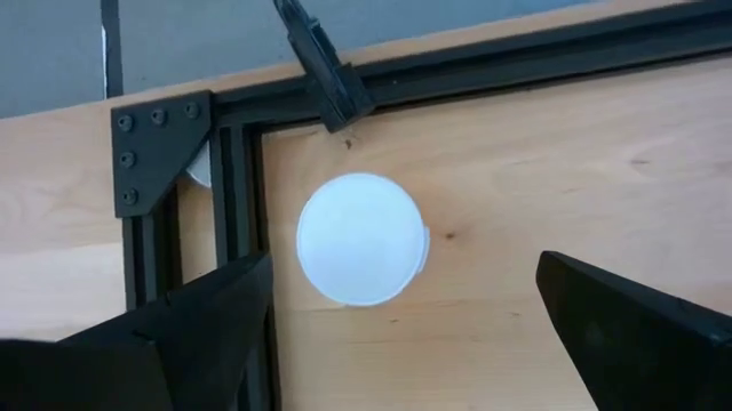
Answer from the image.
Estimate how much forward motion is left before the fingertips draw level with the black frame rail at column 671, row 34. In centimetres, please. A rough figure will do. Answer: The black frame rail at column 671, row 34: 8cm.
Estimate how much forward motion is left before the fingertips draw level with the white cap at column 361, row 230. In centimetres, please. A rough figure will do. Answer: The white cap at column 361, row 230: 2cm.
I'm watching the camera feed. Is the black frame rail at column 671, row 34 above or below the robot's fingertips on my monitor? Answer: In the picture, the black frame rail at column 671, row 34 is above the robot's fingertips.
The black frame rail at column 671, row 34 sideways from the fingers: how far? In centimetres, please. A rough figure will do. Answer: From here, 12cm to the right.
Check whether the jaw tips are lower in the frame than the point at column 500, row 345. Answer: No.
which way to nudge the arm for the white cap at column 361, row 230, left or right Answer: Left, judging by the image.
